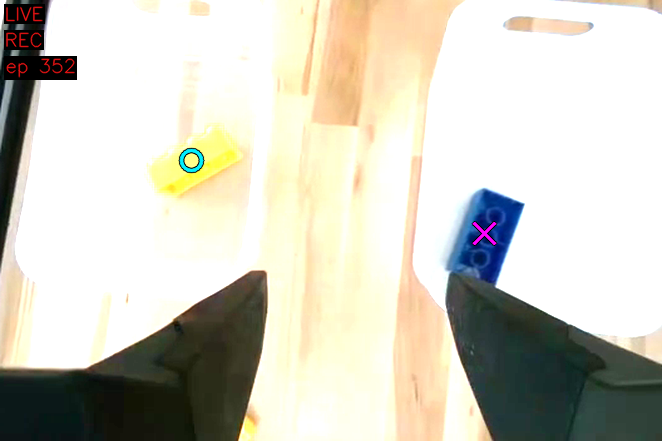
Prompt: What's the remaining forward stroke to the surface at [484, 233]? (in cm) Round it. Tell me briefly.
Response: Roughly 18 centimeters.

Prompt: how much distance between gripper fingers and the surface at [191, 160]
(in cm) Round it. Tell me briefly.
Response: 22 centimeters.

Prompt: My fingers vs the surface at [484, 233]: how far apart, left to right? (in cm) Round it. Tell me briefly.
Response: 10 centimeters to the right to line up with the surface at [484, 233].

